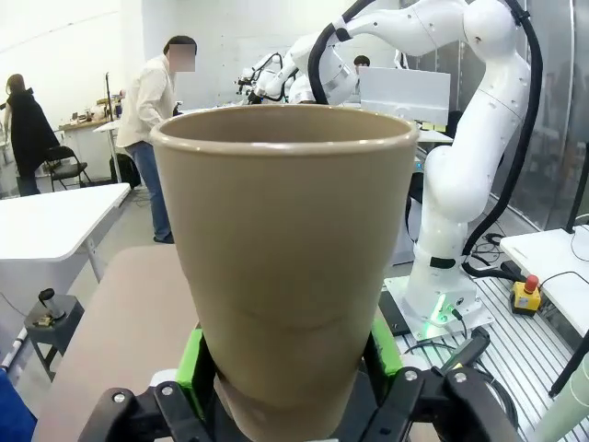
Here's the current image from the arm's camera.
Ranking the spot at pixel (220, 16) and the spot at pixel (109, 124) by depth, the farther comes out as the spot at pixel (220, 16).
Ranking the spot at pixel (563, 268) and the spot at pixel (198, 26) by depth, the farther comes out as the spot at pixel (198, 26).
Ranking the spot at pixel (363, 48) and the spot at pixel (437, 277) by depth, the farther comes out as the spot at pixel (363, 48).
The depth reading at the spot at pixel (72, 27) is 306 centimetres.
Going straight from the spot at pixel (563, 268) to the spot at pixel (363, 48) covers 410 centimetres.
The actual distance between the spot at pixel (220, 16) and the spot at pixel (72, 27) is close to 201 centimetres.
